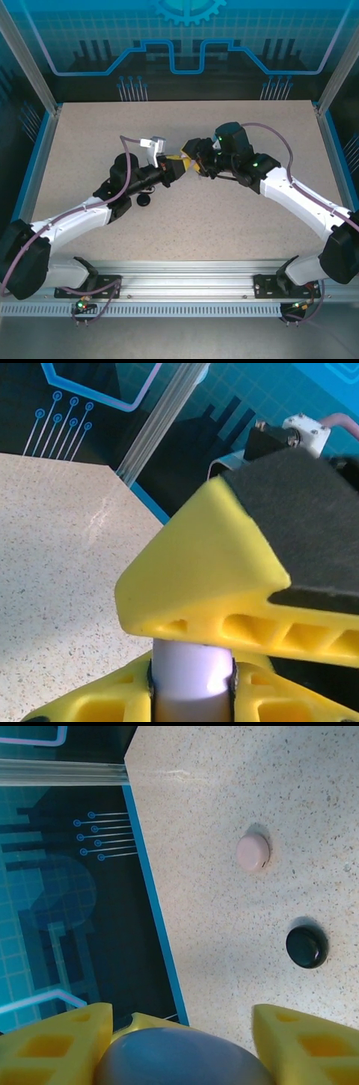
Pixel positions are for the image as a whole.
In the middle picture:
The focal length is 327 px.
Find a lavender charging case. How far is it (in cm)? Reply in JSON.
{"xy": [193, 706], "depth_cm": 7.1}
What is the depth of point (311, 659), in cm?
7.3
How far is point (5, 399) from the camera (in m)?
0.50
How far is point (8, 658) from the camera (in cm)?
32.2
